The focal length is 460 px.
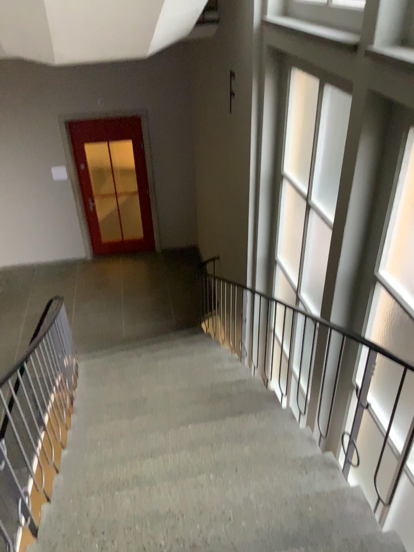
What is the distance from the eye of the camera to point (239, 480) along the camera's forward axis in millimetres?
2453

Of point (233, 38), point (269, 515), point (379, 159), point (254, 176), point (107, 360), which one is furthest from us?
point (107, 360)

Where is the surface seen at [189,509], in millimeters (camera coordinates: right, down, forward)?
(-79, 1154, 2213)

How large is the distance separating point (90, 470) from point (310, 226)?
2.28m

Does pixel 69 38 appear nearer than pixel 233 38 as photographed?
Yes

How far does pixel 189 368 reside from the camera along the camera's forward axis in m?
4.38

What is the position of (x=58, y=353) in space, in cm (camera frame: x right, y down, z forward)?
(-111, 63, 344)

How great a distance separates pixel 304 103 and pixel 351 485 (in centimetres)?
255

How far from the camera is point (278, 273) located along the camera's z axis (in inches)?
181

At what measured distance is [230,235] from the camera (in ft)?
16.0

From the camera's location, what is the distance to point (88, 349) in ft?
16.0

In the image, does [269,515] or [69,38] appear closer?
[269,515]

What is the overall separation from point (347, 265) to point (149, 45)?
2.40 meters

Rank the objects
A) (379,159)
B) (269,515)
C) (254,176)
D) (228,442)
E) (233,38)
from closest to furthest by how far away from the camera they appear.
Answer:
(269,515) → (379,159) → (228,442) → (233,38) → (254,176)

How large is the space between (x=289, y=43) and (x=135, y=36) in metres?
1.13

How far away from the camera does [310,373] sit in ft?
9.66

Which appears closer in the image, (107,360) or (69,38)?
(69,38)

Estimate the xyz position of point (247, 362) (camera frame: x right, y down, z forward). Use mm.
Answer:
(394, 869, 4312)

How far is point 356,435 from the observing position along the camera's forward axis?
2387mm

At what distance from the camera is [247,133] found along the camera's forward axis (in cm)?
411

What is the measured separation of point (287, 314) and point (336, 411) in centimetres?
73

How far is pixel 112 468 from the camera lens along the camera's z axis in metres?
2.75

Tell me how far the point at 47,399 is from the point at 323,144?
2.43 m
